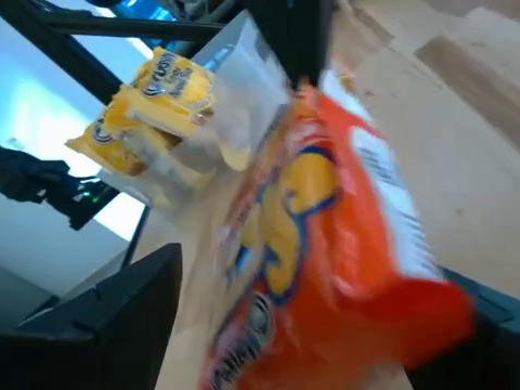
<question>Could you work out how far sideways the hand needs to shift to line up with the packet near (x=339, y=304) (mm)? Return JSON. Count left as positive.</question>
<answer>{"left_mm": -7}</answer>
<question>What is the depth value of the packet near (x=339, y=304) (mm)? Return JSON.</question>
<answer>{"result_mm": 61}</answer>
